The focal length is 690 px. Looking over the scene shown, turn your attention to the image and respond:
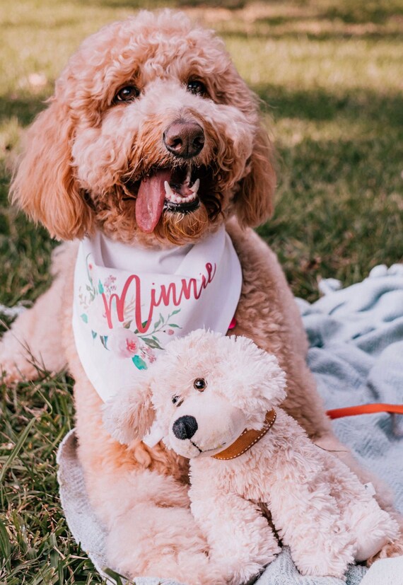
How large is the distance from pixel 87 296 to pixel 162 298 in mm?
276

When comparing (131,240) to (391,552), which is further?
(131,240)

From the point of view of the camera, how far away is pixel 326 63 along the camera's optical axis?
815cm

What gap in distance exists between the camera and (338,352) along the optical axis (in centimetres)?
305

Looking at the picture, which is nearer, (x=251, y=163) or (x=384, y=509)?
(x=384, y=509)

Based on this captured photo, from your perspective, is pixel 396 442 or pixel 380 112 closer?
pixel 396 442

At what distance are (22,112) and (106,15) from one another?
576cm

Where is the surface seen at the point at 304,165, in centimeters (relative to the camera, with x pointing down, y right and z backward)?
(-90, 73, -492)

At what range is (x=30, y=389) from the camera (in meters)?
2.77

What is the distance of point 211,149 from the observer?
2.04m

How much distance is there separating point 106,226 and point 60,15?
31.8 ft

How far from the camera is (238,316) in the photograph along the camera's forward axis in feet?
7.43

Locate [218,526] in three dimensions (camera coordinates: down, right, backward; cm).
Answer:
(60, 4, -176)

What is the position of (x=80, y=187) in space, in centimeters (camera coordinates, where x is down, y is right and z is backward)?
(-34, -38, -219)

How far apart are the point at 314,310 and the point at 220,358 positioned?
1723 mm

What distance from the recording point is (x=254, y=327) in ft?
7.30

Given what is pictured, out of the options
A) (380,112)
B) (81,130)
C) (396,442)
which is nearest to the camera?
(81,130)

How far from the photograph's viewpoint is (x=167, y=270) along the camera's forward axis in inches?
89.1

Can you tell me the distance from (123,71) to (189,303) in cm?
75

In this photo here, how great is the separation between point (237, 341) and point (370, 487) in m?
0.60

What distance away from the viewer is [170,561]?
174cm

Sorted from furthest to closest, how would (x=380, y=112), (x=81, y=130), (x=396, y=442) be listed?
(x=380, y=112), (x=396, y=442), (x=81, y=130)

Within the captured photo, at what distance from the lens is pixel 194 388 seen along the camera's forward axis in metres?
1.67
